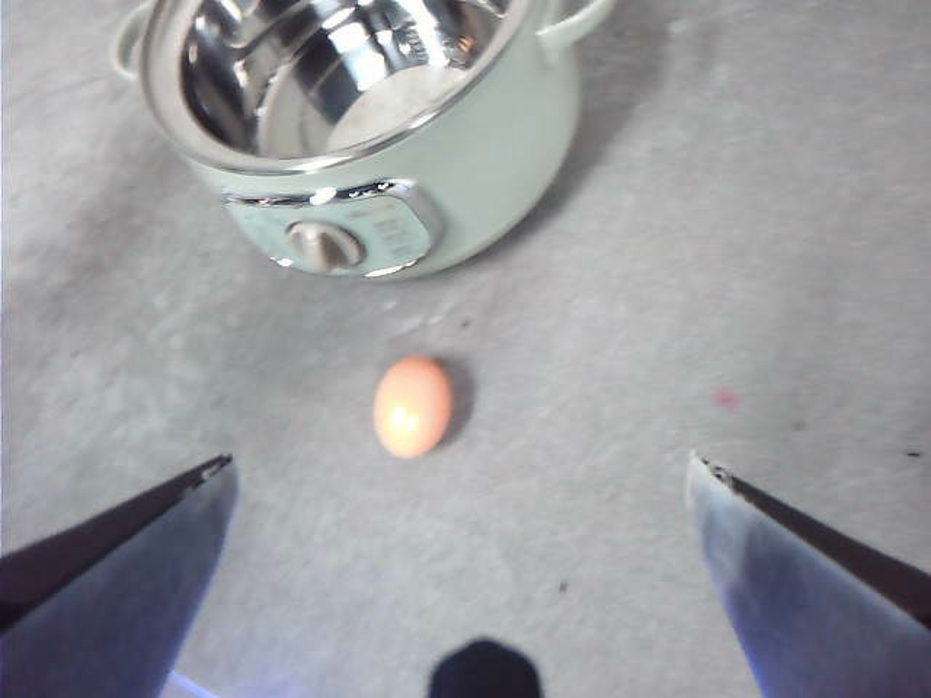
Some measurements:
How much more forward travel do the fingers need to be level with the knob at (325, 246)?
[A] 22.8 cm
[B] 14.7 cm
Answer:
A
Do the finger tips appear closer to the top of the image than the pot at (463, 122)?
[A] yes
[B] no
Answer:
B
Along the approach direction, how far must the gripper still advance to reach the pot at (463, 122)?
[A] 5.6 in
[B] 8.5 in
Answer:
B
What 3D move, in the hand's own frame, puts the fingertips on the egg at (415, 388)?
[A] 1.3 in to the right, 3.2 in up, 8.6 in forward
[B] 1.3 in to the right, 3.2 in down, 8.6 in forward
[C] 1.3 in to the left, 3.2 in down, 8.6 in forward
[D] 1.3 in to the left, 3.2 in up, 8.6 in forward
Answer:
C
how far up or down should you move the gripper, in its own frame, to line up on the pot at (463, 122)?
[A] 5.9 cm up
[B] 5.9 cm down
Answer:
A
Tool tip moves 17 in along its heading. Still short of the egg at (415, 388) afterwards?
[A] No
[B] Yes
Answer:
A
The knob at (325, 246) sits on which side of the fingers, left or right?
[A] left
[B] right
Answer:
A
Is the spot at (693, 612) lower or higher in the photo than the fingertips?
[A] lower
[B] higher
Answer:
A
